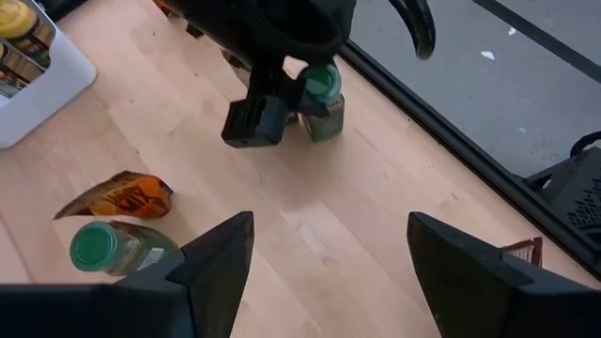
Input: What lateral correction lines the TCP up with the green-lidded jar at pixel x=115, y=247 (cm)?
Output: left: 17.7 cm
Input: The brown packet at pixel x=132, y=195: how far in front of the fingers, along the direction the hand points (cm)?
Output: 21.0 cm
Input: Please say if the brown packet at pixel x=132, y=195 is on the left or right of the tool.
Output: left
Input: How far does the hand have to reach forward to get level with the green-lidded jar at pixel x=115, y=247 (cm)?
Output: 13.2 cm
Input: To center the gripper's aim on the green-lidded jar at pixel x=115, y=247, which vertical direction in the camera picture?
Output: down
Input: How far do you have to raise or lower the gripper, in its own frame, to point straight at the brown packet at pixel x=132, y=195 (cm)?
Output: down: 9.0 cm
